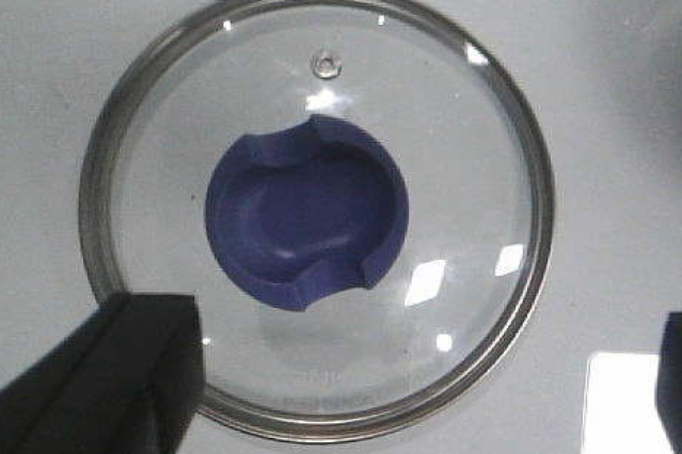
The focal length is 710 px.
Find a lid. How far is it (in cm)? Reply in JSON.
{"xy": [317, 161], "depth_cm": 22.2}
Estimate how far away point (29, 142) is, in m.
0.266
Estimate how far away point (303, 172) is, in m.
0.223
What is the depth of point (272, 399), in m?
0.270
